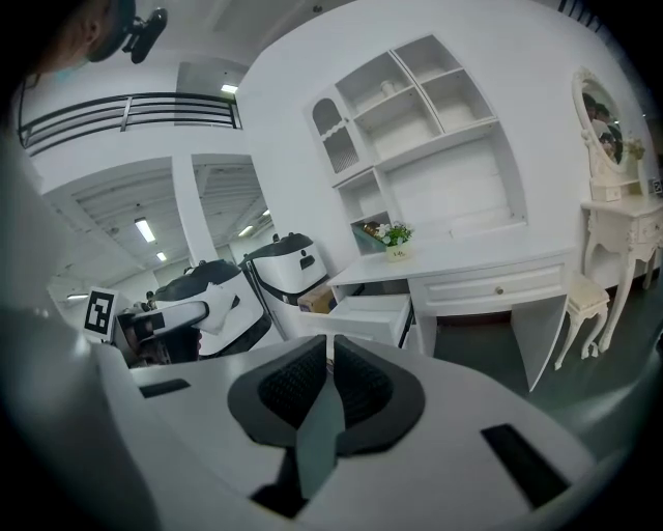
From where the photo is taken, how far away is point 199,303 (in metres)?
0.17

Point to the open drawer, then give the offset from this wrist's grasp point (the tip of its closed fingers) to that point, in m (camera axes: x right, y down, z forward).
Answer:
[368,309], offset (0.179, 0.179, 0.650)

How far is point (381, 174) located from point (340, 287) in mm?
705

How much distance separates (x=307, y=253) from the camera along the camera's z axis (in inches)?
47.12

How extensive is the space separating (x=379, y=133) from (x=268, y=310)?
1502 millimetres

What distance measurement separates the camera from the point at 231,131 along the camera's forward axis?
1541 mm

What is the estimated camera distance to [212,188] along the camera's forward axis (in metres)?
2.35

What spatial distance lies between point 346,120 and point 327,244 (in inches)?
38.50

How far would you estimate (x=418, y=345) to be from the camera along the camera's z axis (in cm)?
60.7

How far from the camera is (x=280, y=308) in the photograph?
1.08 meters

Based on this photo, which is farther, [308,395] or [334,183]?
[334,183]

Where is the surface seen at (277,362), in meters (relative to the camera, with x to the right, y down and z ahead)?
(-0.029, 0.052, 0.071)

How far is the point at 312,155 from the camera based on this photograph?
47.41 inches

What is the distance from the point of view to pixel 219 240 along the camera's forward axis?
5.07m

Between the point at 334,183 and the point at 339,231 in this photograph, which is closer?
the point at 334,183

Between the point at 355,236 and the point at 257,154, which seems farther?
the point at 257,154

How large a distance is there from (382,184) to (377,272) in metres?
0.51

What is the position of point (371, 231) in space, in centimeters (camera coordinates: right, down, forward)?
(22.5, -18.7, 91.4)
